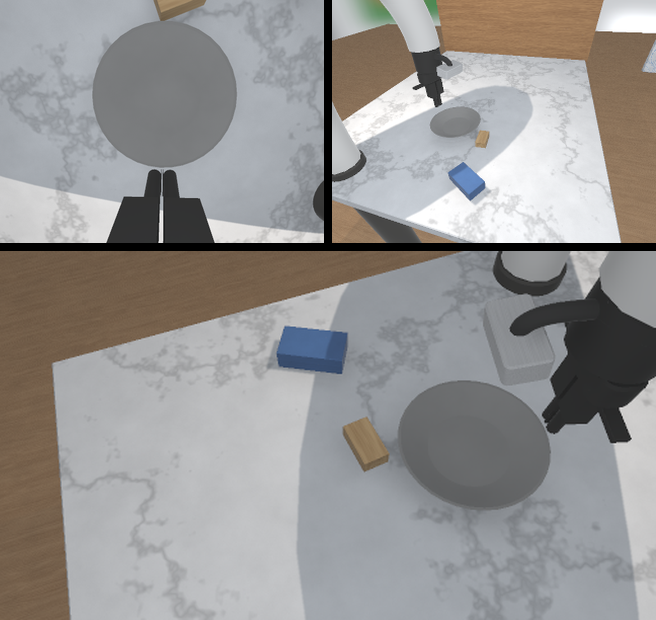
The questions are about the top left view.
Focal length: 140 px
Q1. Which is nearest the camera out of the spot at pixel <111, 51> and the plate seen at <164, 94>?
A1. spot at pixel <111, 51>

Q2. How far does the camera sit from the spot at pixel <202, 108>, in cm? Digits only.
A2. 17

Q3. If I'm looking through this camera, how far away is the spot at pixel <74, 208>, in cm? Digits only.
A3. 19

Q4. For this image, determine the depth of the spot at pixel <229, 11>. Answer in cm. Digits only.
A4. 15

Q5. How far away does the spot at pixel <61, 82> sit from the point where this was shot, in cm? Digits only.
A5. 16

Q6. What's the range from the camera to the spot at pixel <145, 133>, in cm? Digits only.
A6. 17

